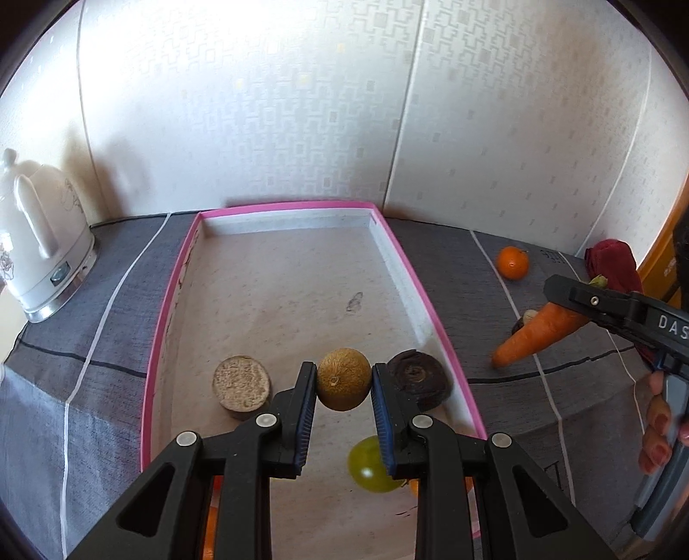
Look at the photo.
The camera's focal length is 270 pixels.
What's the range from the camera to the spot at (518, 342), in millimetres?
The camera is 156 mm from the spot at (518, 342).
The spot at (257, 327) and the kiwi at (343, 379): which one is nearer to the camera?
The kiwi at (343, 379) is the nearer one.
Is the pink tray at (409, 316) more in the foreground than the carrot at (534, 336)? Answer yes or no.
No.
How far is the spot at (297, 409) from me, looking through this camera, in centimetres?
Somewhere near 8.4 cm.
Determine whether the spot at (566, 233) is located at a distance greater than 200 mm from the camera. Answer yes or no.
Yes.
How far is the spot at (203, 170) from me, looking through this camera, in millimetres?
That's 242 mm.
